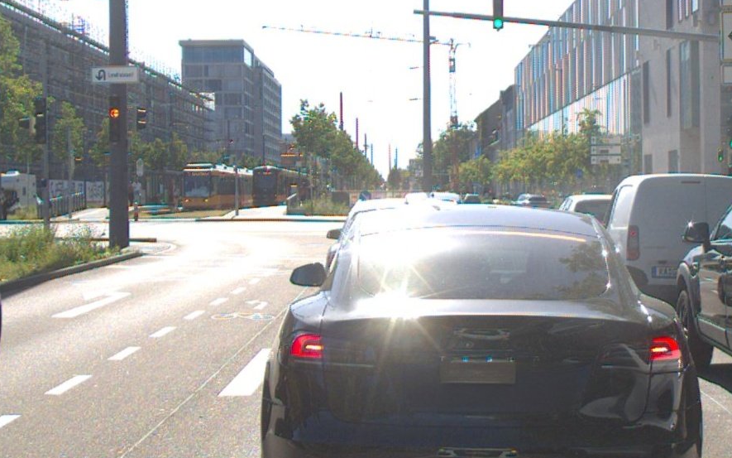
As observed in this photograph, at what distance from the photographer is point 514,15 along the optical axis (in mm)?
32995

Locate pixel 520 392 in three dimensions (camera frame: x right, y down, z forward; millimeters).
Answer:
(626, 633, 5392)

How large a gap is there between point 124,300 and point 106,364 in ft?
23.1

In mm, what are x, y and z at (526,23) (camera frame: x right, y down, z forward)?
(3988, -4844, 32866)

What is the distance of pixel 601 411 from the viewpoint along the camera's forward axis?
5255 mm

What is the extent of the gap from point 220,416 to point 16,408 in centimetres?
153

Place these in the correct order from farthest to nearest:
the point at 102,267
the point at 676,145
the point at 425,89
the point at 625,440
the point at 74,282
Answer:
the point at 676,145 → the point at 425,89 → the point at 102,267 → the point at 74,282 → the point at 625,440

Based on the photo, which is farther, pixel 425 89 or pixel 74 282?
pixel 425 89

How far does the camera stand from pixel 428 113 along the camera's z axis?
2689 inches

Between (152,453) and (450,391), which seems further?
(152,453)

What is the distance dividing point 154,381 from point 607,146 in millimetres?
69623

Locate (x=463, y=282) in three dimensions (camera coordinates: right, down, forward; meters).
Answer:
(0.60, 0.31, 8.15)

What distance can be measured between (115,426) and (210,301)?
9.88m

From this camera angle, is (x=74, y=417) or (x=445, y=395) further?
(x=74, y=417)

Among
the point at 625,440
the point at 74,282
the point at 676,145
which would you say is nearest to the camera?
the point at 625,440

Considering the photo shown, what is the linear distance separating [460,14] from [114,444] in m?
25.7

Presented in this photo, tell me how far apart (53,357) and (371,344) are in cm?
771

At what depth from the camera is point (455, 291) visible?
26.9 ft

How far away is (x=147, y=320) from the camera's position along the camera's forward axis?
16005 mm

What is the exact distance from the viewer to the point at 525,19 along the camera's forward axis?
3284cm

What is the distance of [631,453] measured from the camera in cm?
517

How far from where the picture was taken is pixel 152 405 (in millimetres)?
9791

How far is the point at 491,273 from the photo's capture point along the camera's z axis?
323 inches
